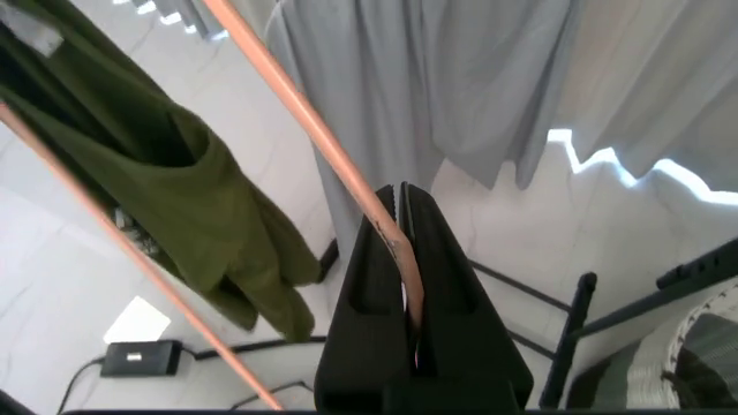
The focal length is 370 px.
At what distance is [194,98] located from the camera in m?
1.591

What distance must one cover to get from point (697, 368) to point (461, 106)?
0.869 m

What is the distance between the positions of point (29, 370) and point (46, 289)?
9.82 inches

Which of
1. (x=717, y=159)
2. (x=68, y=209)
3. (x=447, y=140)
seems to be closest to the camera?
(x=447, y=140)

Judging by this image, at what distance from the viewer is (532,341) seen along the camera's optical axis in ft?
3.374

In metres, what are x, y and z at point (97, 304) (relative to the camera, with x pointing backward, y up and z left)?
(-1.167, -0.314, 0.866)

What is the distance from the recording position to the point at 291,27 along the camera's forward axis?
1.113 ft

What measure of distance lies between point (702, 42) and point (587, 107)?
312 millimetres

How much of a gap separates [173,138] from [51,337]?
1.256 m

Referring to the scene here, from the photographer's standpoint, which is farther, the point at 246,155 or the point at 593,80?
the point at 246,155

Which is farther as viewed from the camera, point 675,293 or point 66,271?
point 66,271

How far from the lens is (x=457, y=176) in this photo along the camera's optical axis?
128.5 cm

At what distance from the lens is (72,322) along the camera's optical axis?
1144 mm

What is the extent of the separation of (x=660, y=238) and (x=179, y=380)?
150.2 cm

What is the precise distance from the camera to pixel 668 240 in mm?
1122

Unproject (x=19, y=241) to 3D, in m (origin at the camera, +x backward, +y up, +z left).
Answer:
(-1.294, -0.124, 1.243)

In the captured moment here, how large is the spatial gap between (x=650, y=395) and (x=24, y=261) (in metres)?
1.781

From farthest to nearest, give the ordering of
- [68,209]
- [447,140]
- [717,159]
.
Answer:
[68,209]
[717,159]
[447,140]

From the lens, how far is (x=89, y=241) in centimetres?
127.9

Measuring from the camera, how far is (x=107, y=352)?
3.508ft

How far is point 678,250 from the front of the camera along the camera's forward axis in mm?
1104

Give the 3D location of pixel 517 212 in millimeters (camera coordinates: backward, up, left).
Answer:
(-1209, -18, -489)
